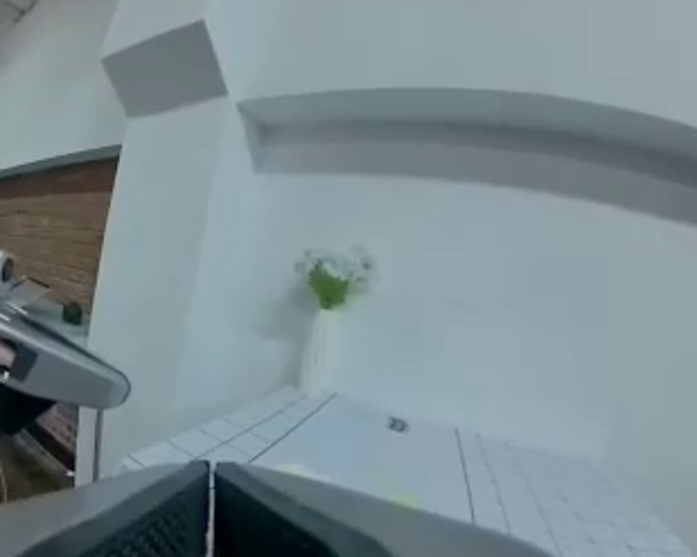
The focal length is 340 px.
depth to the point at (x=492, y=445) ... 67.9 cm
the point at (x=294, y=217) camera depth ... 78.8 cm
camera range to the point at (x=382, y=242) ... 75.0 cm
sensor-to-point at (x=447, y=264) distance ... 72.1 cm
the point at (x=443, y=332) distance from lens ... 71.8 cm
the point at (x=303, y=145) depth ... 78.2 cm
camera depth of the point at (x=393, y=125) ... 74.8 cm
Euclidean the point at (x=443, y=332)–the point at (x=303, y=145) ... 51.2 cm
